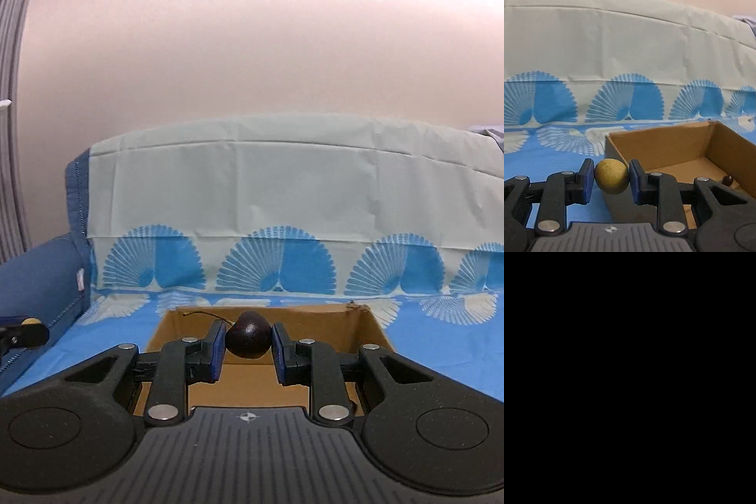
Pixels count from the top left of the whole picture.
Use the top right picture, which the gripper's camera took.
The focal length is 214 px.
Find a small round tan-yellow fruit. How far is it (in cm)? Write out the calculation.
Position in the image: (612, 176)
Edge pixels: (612, 158), (612, 194)
Size in the image = 194 - 158 = 36 px
Actual size ≈ 2.4 cm
Depth = focal length × actual size / size in the image = 214 × 2.4 / 36 = 14.3 cm
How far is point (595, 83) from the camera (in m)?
0.63
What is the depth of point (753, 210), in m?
0.06
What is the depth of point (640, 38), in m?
0.66
